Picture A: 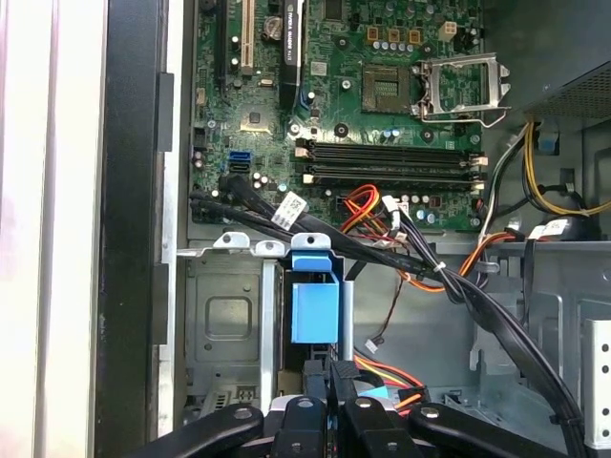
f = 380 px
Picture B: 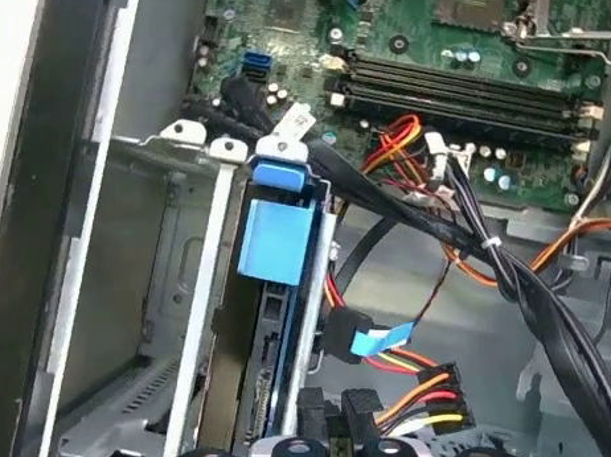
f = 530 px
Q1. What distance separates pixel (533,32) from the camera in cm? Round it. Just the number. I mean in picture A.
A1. 28

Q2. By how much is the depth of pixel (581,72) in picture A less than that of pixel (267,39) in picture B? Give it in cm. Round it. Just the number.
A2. 8

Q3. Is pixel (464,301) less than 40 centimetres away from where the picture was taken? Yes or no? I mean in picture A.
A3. Yes

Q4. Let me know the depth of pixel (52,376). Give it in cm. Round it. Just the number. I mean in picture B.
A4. 17

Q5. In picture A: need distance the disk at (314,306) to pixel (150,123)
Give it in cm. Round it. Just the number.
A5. 10

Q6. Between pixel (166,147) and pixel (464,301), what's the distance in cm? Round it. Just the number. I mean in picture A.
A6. 22

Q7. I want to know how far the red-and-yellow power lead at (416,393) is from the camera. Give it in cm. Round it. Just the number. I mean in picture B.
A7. 19

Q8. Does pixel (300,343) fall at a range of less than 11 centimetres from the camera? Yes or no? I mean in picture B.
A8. No

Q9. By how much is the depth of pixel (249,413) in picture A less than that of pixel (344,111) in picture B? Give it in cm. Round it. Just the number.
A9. 21

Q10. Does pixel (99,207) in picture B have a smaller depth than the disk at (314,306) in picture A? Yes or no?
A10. No

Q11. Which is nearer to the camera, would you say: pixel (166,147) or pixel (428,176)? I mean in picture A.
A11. pixel (166,147)

